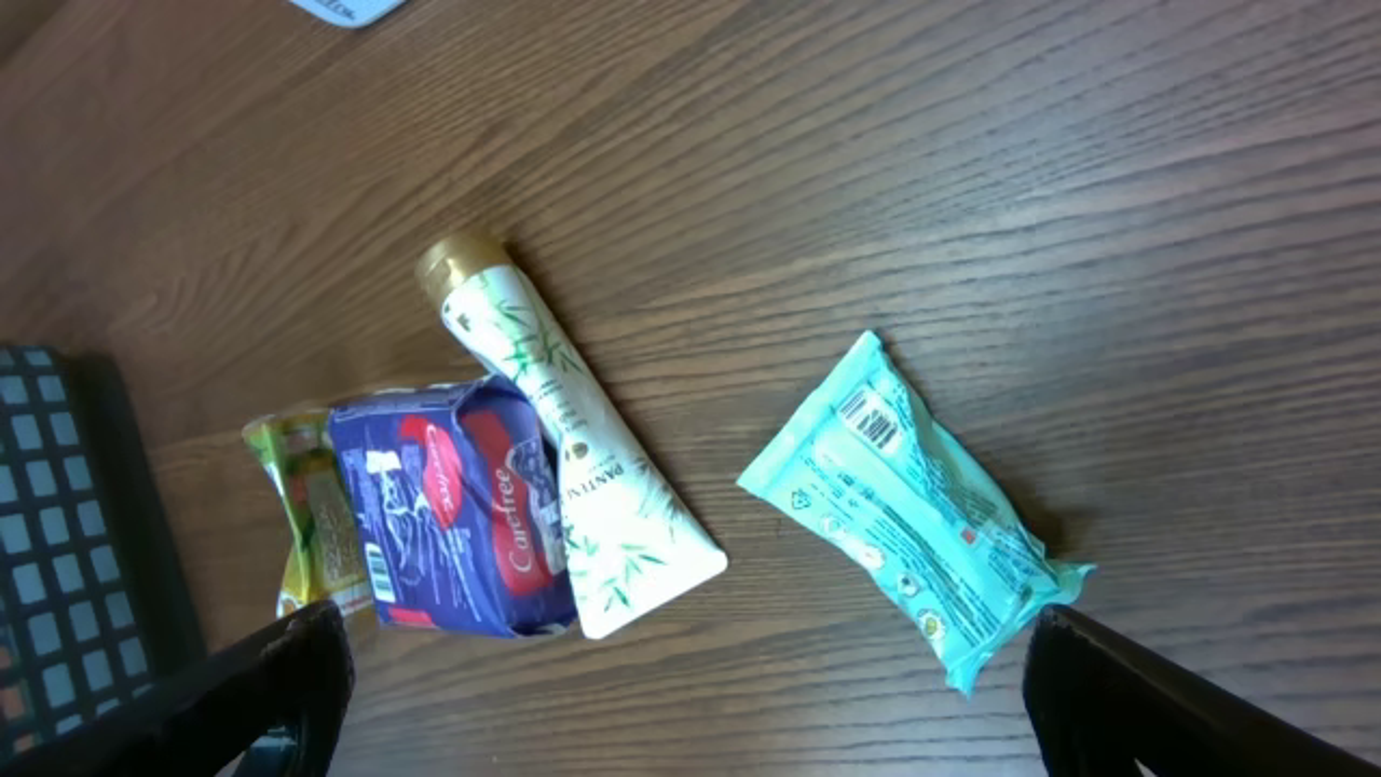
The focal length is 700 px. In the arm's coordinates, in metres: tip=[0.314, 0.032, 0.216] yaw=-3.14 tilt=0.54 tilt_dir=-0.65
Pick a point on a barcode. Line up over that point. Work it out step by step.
Barcode: at (868, 421)
Spot straight below the gripper: (908, 424)
Error right in the picture ≈ -0.015 m
Error up in the picture ≈ 0.000 m
Picture right, in the arm's axes = (cos(yaw), sin(yaw)) = (cos(-3.14), sin(-3.14)) = (-1.000, -0.002)
Picture up, in the arm's axes = (-sin(yaw), cos(yaw)) = (0.002, -1.000)
Move = error right * picture right + error up * picture up = -0.015 * (-1.000, -0.002) + 0.000 * (0.002, -1.000) = (0.015, 0.000) m
Target = tip + move = (0.314, 0.032) + (0.015, 0.000) = (0.329, 0.032) m
Length of the move = sqrt(0.015^2 + 0.000^2) = 0.015 m
Already lined up (within 0.02 m)? 0.015 < 0.02, so yes
